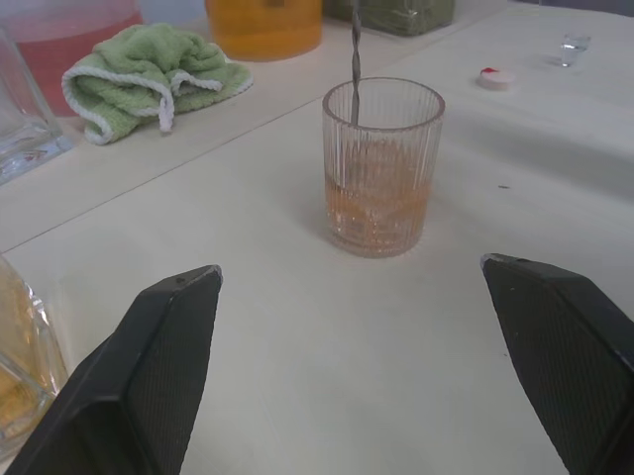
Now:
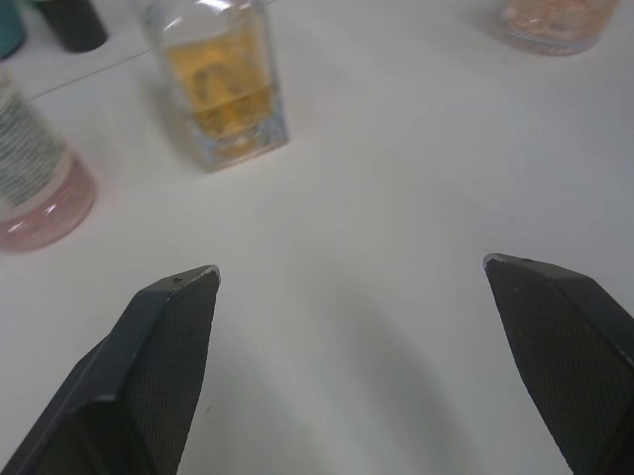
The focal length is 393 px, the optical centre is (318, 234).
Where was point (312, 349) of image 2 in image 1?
out of view
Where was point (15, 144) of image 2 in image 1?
out of view
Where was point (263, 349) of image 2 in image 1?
out of view
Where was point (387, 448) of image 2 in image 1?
out of view
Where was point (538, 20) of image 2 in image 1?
[348, 228]
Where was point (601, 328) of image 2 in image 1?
on the gripper
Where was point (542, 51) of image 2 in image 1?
[359, 256]
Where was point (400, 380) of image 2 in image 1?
out of view
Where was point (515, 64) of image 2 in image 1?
[332, 276]
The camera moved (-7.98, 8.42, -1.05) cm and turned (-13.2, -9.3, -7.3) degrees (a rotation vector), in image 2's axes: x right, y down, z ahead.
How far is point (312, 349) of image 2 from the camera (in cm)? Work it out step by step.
Same point in image 1: out of view, so can't triangulate
Depth ~ 15.5 cm
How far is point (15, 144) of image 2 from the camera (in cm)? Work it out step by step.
Same point in image 1: out of view, so can't triangulate
Depth ~ 16.6 cm
